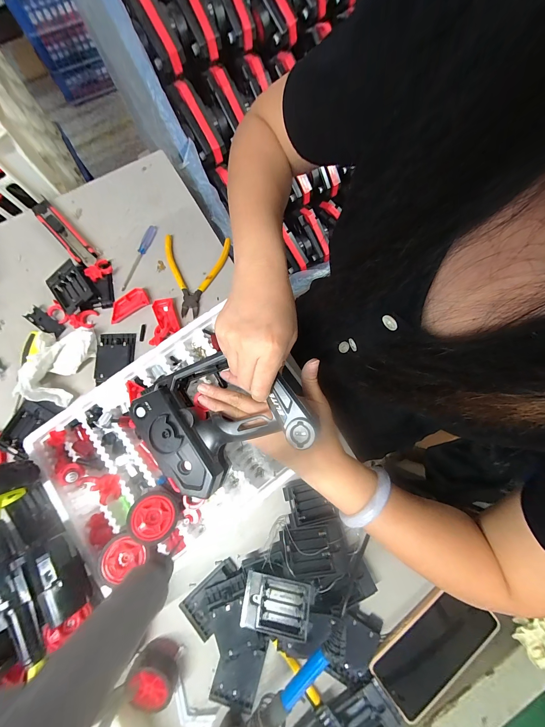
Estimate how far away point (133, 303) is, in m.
0.425
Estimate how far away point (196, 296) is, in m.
0.435
